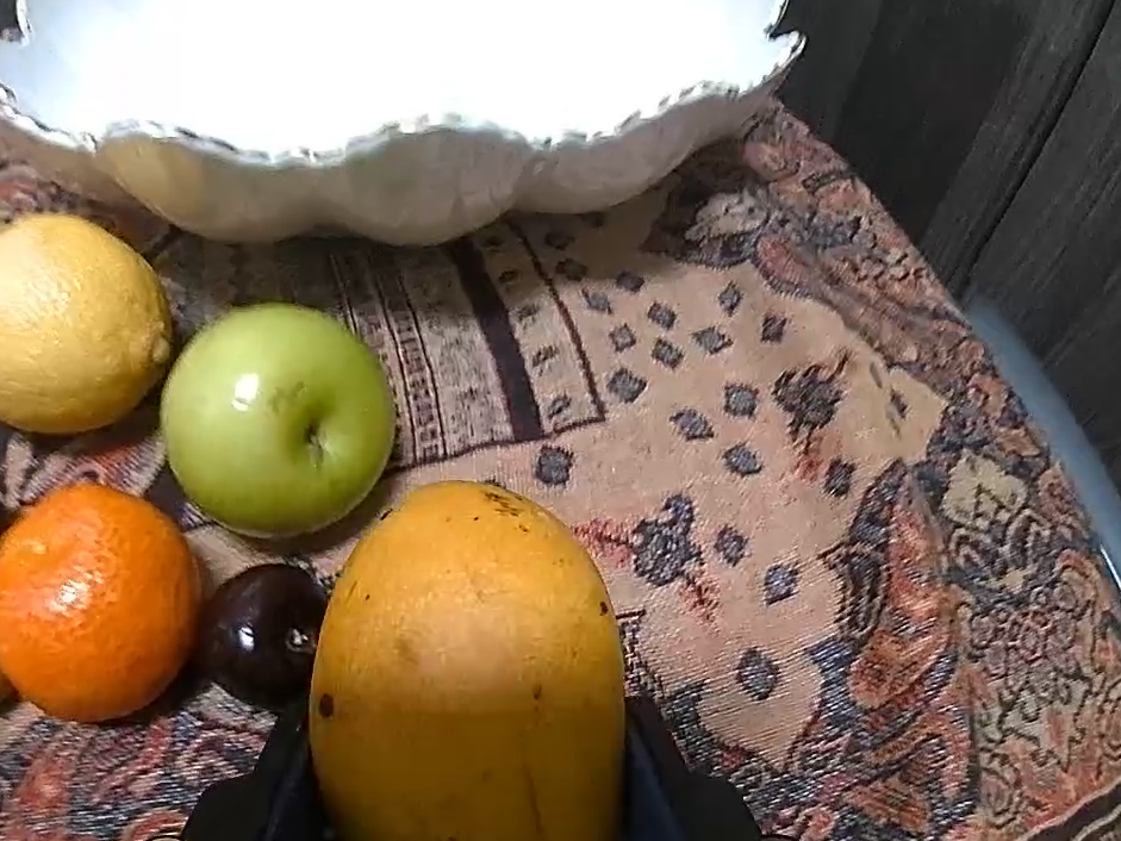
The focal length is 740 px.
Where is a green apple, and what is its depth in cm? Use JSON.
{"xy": [275, 403], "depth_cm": 13.3}
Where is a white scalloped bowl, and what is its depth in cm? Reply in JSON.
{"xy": [374, 58], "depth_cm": 26.2}
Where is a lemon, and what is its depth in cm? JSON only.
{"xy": [56, 316], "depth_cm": 14.0}
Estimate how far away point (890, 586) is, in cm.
14.0
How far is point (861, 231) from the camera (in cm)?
22.6
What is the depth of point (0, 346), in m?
0.139
